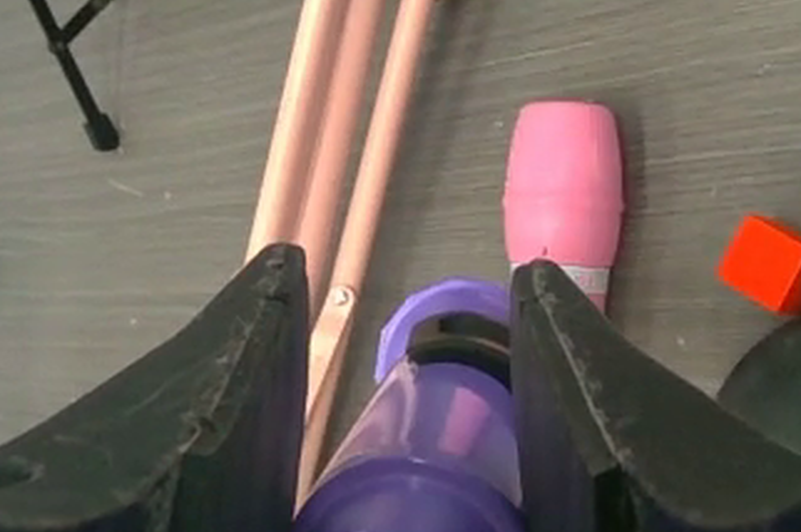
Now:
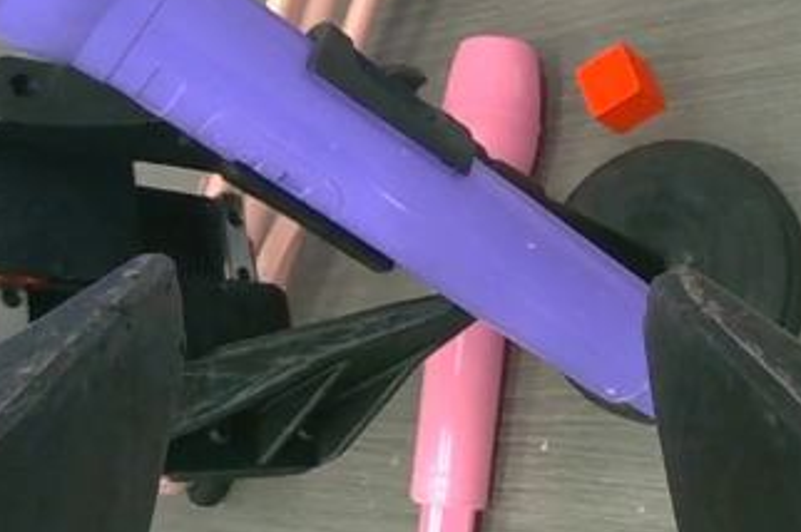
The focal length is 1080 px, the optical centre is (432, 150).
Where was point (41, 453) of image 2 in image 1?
on the gripper
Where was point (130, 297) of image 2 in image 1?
on the gripper
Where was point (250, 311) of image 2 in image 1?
out of view
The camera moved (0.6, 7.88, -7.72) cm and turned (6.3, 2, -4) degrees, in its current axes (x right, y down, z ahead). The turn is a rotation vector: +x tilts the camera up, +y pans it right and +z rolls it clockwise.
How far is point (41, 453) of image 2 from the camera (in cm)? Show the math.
Match in image 1: it moves with the camera, so can't triangulate
Estimated depth: about 9.5 cm
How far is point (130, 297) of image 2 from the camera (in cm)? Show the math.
Match in image 1: it moves with the camera, so can't triangulate
Estimated depth: about 12.6 cm
